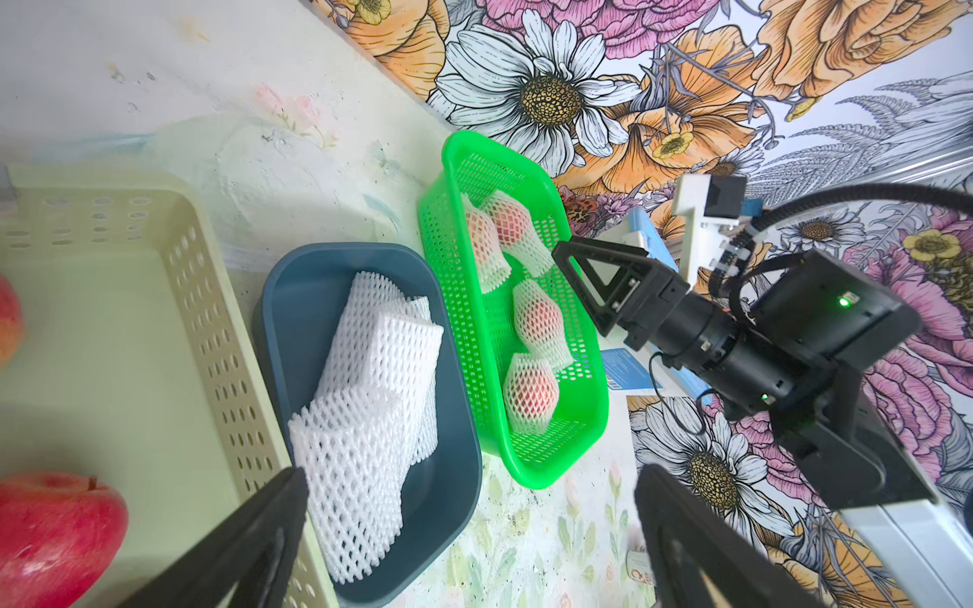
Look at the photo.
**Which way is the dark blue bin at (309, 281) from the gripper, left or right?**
Going by the photo, left.

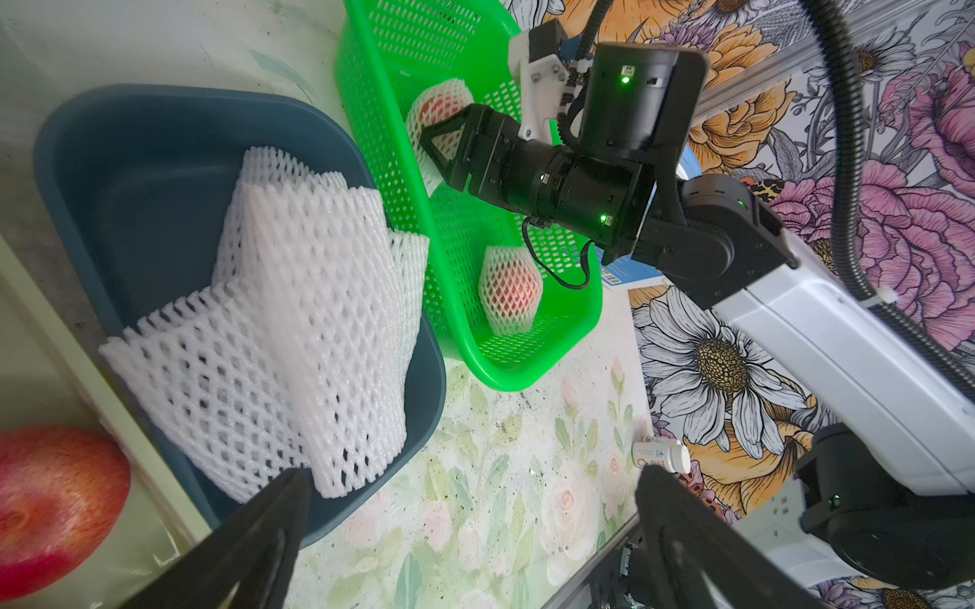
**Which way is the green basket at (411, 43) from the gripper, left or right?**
Going by the photo, left.

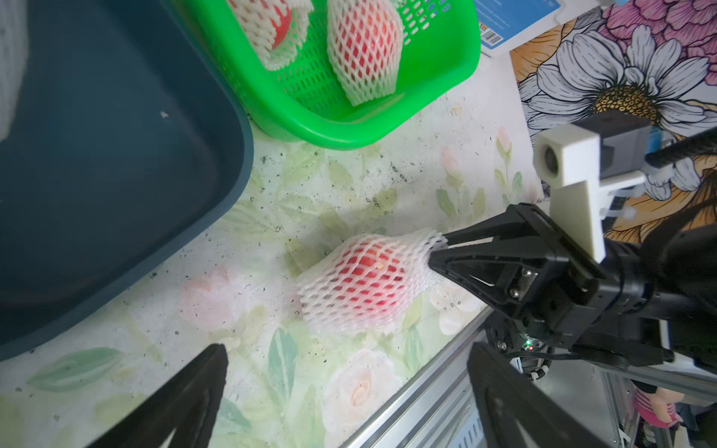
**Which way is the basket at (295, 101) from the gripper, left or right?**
Going by the photo, left.

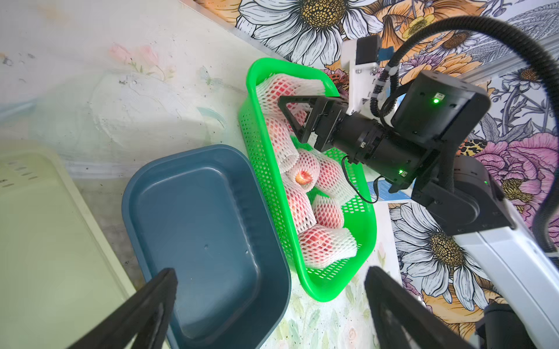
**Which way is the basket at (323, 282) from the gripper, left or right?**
Going by the photo, right.

